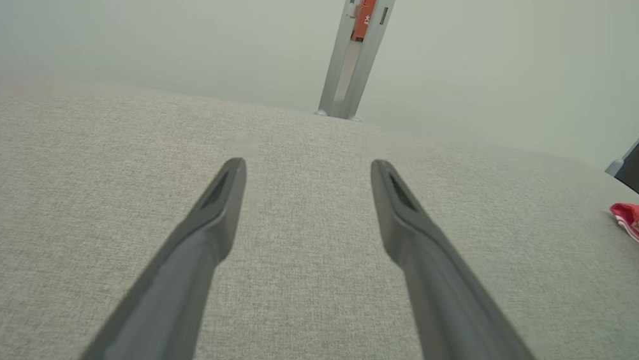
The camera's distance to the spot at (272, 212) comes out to 0.26 m.
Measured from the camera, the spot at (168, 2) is 0.57 m away.
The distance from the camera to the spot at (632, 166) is 1.02 m.
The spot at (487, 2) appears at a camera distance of 0.65 m.
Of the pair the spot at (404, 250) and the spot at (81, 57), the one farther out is the spot at (81, 57).
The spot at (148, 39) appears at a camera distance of 0.61 m.
